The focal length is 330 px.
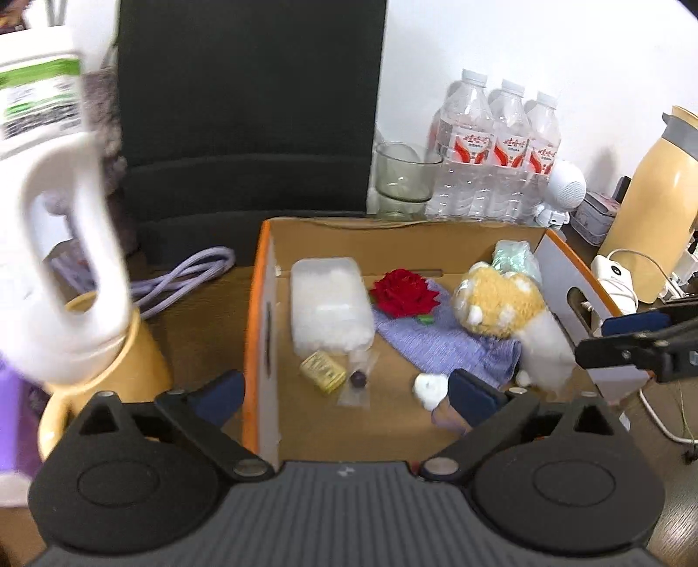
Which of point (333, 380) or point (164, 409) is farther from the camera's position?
point (333, 380)

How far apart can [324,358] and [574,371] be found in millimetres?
251

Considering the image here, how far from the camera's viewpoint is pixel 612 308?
24.2 centimetres

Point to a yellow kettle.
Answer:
(655, 204)

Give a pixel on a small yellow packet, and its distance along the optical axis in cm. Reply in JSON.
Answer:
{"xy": [322, 370], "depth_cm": 24.5}

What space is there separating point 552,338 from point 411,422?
141 mm

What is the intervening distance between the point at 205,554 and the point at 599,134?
668 mm

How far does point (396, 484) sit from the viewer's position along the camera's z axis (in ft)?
0.175

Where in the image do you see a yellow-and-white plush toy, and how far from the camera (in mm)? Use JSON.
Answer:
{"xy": [501, 301], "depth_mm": 244}

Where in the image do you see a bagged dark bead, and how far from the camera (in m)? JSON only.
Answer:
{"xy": [358, 379], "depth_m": 0.245}

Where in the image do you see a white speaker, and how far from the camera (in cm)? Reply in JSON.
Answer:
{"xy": [566, 187], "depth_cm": 39.1}

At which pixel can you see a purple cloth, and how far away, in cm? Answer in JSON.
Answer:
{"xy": [440, 345], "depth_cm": 26.4}

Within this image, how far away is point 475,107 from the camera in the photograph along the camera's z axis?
0.338m

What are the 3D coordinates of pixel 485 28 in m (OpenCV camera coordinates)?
(0.178, -0.337, 0.285)

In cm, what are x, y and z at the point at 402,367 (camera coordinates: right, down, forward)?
(4.6, 6.3, 26.3)

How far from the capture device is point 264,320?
221mm

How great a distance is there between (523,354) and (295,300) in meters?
0.199

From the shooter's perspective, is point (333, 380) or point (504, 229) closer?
point (333, 380)

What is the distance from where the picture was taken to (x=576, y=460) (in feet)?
0.165

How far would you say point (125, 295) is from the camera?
0.182 metres

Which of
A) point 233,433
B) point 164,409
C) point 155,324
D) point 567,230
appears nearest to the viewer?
point 164,409

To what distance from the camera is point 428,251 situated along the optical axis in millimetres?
339

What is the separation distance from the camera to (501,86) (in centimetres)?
34.3
